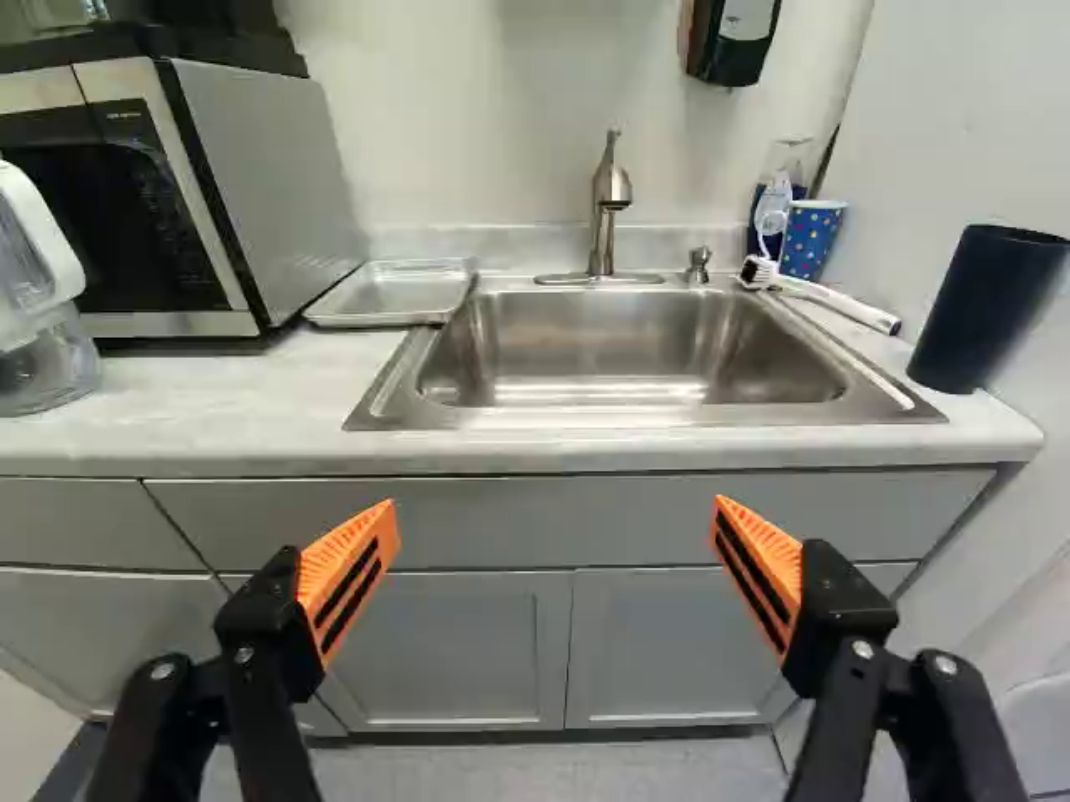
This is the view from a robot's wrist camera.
| breadth of the smaller dotted blue cup | 8.2cm. |
| more distant of the microwave at pixel 191,176 / the smaller dotted blue cup | The smaller dotted blue cup. |
| distance from camera to the shallow metal tray | 78.7cm. |
